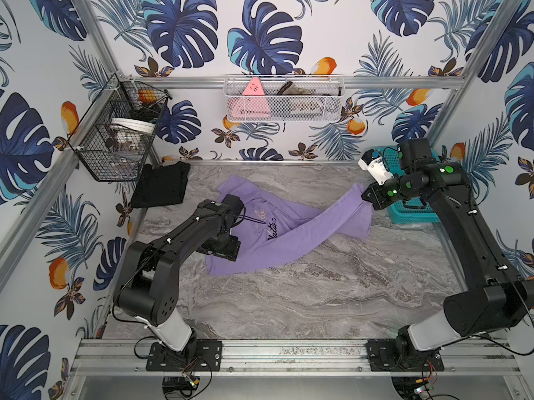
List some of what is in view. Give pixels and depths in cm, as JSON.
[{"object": "aluminium frame bar", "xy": [290, 82], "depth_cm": 91.6}, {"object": "white bowl in basket", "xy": [138, 127], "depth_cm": 81.3}, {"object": "folded black t-shirt", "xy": [162, 185], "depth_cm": 109.6}, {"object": "black wire basket", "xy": [112, 142], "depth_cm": 94.5}, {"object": "pink triangular item", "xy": [253, 104], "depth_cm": 88.3}]
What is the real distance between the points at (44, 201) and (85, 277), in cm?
30.5
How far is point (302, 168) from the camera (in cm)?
123.0
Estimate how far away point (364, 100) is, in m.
1.030
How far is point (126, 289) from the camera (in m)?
0.472
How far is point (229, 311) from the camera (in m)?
0.844
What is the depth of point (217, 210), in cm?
64.6
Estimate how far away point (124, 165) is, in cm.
84.0
